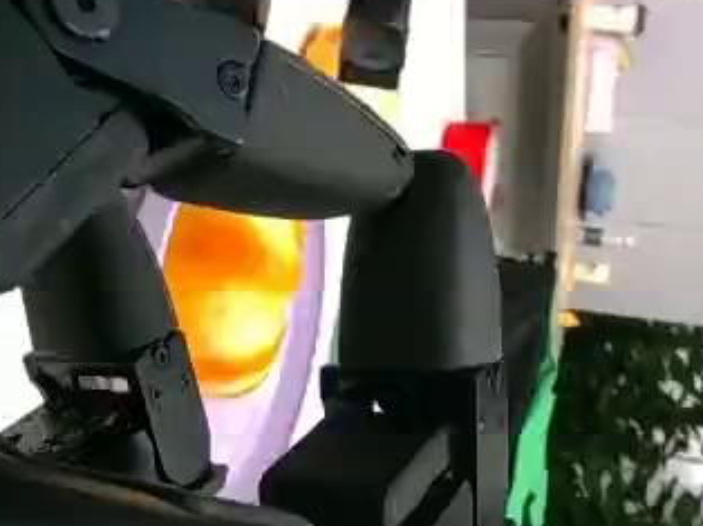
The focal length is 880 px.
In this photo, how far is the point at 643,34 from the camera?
2.234 metres

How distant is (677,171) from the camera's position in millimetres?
2349

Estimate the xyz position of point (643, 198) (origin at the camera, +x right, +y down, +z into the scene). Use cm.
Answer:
(79.6, -17.5, 240.4)

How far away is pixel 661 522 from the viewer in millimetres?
3867

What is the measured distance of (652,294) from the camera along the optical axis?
2.524 m

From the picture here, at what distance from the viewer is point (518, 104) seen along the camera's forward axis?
2.252 metres

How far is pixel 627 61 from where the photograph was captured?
7.408 ft

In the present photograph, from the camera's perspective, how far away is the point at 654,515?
3.852 metres

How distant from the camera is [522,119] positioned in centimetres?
225.9

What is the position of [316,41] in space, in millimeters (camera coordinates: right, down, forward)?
(-19, -122, 505)

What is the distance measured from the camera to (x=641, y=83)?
2284mm

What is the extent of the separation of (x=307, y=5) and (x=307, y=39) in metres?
0.018

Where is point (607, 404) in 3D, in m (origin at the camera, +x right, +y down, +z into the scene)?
(1.107, 0.609, 3.716)
